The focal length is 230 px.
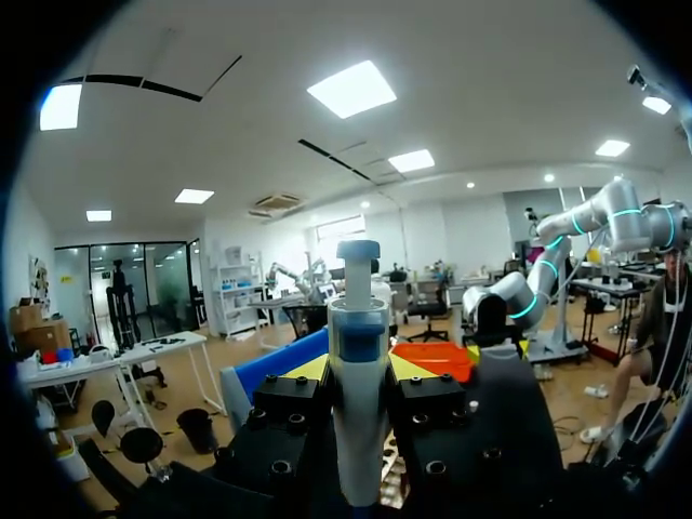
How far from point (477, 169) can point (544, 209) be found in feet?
8.59

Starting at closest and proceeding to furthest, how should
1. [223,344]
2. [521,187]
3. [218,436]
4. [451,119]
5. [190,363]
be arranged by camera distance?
[218,436] → [451,119] → [190,363] → [223,344] → [521,187]

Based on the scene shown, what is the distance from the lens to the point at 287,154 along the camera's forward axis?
250.7 cm

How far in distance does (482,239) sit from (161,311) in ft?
25.63

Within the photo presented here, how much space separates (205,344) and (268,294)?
1910mm

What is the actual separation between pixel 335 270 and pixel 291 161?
3716 millimetres

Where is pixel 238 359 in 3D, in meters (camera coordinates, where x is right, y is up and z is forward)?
(-1.731, -1.300, 2.860)

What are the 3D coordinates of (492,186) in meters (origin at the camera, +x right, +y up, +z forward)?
(2.877, 1.787, 4.035)

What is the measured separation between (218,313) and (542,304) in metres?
5.01

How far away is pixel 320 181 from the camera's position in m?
3.60

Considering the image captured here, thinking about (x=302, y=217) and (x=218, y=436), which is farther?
(x=302, y=217)

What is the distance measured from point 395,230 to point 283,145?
3.62 metres

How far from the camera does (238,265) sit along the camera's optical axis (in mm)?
4445

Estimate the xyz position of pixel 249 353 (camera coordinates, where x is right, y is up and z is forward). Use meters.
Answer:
(-1.666, -1.276, 3.118)

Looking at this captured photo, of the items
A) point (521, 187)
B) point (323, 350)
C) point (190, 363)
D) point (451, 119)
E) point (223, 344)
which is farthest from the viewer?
point (521, 187)

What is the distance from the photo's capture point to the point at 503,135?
85.88 inches

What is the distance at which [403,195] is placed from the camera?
15.004 feet

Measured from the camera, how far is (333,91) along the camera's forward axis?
1452 mm

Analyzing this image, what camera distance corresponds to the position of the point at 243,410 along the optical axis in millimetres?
274

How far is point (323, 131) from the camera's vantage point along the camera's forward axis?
7.064 feet

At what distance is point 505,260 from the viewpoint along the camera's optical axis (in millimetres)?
4563

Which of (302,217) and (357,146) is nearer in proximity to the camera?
(357,146)
